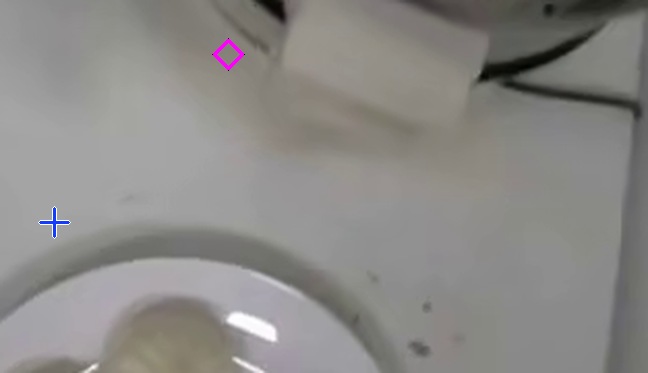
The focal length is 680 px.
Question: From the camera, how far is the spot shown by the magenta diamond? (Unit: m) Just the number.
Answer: 0.464

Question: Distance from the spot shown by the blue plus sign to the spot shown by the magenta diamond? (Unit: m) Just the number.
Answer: 0.162

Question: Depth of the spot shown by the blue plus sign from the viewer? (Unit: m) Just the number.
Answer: 0.399

